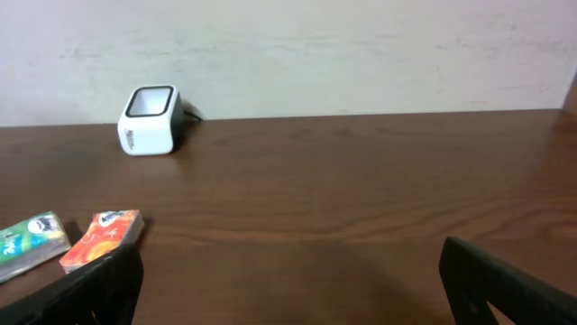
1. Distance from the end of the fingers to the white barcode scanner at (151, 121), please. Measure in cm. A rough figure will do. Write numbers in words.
forty-five centimetres
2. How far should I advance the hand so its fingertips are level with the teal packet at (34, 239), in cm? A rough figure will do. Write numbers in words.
sixteen centimetres
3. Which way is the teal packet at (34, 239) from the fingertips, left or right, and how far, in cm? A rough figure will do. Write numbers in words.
left twenty-six centimetres
